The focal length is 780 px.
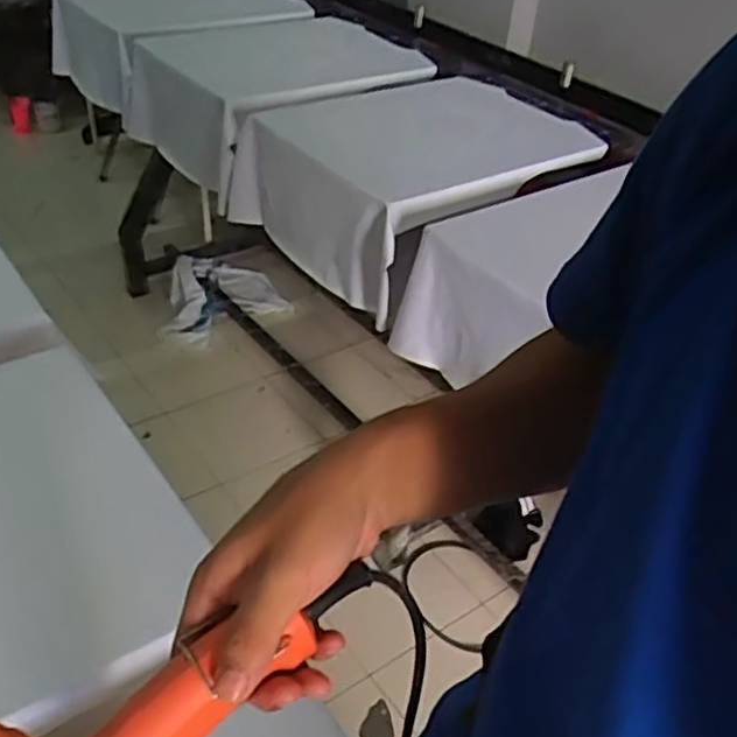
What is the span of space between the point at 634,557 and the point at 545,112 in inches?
61.37

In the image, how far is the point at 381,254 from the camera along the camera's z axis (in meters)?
1.312

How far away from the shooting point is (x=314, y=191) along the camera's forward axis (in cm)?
153.2

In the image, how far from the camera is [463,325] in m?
1.220

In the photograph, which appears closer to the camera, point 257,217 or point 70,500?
point 70,500

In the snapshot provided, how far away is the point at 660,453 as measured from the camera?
276 mm

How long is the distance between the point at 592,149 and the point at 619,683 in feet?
4.550

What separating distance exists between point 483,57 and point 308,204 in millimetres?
680

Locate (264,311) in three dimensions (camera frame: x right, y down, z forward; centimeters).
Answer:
(-36.5, -19.7, 273.4)

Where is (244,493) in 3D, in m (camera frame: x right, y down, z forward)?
(-0.322, 0.326, 2.006)

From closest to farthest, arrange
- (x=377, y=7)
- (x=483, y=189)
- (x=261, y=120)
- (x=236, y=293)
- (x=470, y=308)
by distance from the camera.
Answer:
1. (x=470, y=308)
2. (x=483, y=189)
3. (x=261, y=120)
4. (x=377, y=7)
5. (x=236, y=293)

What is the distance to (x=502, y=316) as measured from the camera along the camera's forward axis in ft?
4.026

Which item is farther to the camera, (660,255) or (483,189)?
(483,189)

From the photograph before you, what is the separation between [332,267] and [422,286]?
0.893ft

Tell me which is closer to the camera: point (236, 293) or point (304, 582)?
point (304, 582)

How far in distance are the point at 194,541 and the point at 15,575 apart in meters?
0.145

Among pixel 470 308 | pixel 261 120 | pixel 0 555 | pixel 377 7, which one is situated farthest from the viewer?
pixel 377 7

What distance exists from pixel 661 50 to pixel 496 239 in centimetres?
83.5

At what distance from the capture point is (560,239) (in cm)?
125.4

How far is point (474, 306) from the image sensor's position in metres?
1.212

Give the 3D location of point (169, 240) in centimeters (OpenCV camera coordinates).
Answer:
(-71.3, -45.7, 282.1)

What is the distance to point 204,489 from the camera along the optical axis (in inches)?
78.32

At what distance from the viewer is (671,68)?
5.644 ft
